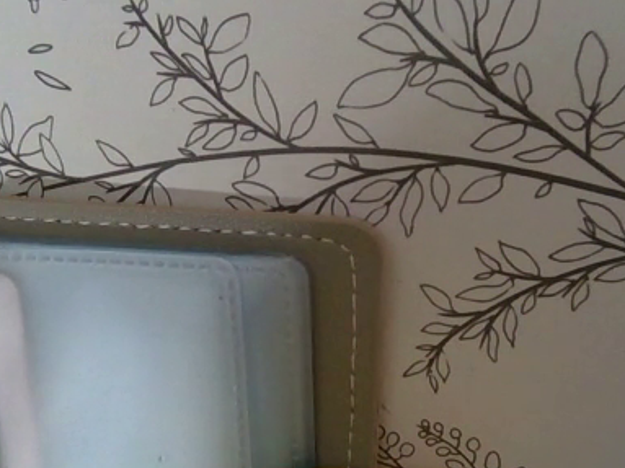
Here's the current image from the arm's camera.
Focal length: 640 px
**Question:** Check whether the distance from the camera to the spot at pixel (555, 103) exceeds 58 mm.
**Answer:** Yes

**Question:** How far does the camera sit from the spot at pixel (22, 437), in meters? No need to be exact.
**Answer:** 0.10 m

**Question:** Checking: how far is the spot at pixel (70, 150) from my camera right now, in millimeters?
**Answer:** 91 mm

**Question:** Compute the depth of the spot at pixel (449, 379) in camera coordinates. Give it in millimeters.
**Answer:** 86 mm

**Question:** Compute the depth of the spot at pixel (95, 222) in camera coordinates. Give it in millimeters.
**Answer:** 92 mm

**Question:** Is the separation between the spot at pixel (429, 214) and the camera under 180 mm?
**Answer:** Yes

